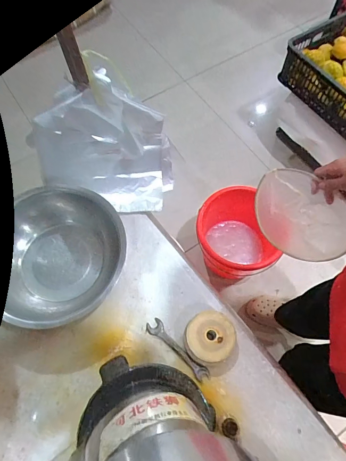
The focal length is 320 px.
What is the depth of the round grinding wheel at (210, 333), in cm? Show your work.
Edge pixels: (210, 310), (210, 364)
True size across the line of sight ≈ 11.2 cm
Size in pixels = 364 − 310 = 54 px
Depth = focal length × true size ÷ size in pixels = 320 × 11.2 ÷ 54 = 66.4 cm
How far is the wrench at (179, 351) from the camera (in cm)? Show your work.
Edge pixels: (147, 323), (204, 379)
True size across the line of sight ≈ 16.5 cm
Size in pixels = √((204 − 147)² + (379 − 323)²) = 80 px
Depth = focal length × true size ÷ size in pixels = 320 × 16.5 ÷ 80 = 66.0 cm
